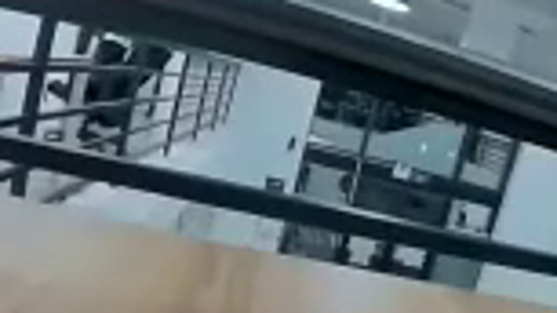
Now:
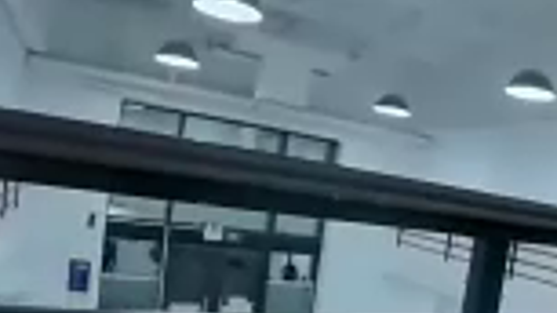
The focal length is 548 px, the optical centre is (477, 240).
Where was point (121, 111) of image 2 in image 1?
hidden
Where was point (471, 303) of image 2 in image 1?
out of view
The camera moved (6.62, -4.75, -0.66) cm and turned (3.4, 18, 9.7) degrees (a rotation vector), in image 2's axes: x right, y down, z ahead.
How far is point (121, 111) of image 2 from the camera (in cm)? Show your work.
In image 1: hidden, so can't triangulate
Depth ≈ 576.1 cm
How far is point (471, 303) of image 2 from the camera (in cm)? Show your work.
In image 1: out of view, so can't triangulate
Depth ≈ 97.5 cm
